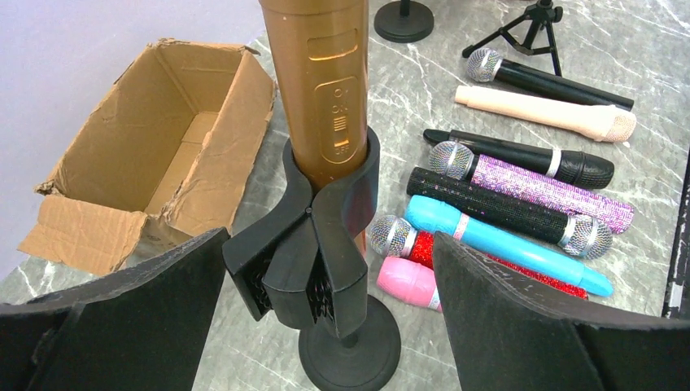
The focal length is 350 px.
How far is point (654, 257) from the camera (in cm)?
40.7
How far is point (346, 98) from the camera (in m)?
0.13
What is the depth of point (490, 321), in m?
0.09
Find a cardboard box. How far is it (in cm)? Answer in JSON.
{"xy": [142, 187], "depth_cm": 47.4}
